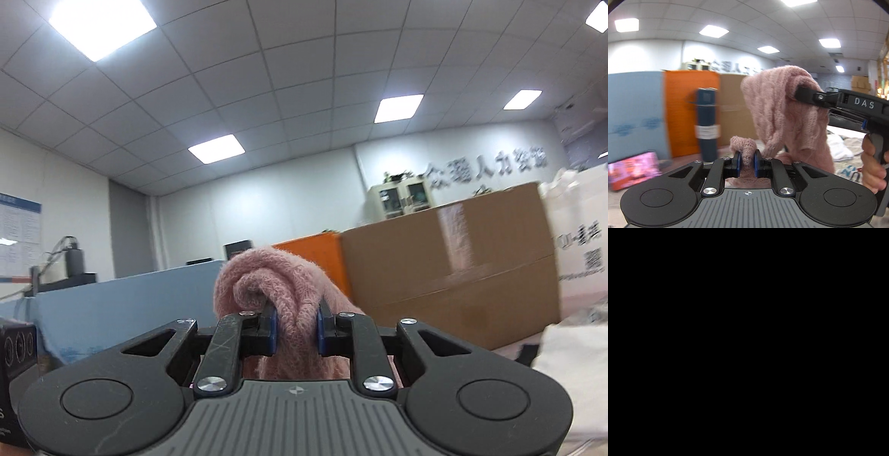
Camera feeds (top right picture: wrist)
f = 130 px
shallower of the bed seen at (852, 140) and the dark blue roll seen at (707, 123): The dark blue roll.
the spot at (706, 47) depth value: 13 feet.
viewer distance to the spot at (724, 20): 8 feet.
the orange panel seen at (690, 109)/the spot at (812, 40) farther from lens: The spot at (812, 40).
Euclidean the spot at (812, 40)–the dark blue roll seen at (707, 123): 14 feet.
distance from the bed seen at (852, 140) to the spot at (777, 59): 20 feet.
depth reading for the spot at (777, 59): 19 feet.
